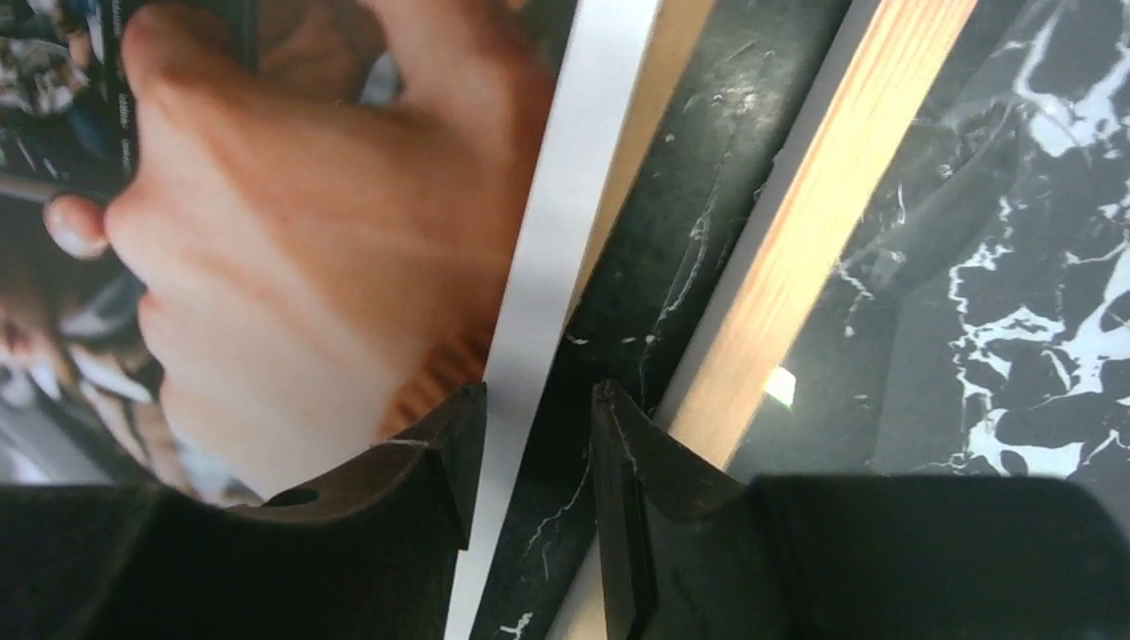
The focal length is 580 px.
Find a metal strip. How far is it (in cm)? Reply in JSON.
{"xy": [609, 39], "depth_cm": 12.1}
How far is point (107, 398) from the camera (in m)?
0.169
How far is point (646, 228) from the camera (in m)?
0.137
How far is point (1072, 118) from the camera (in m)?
0.119
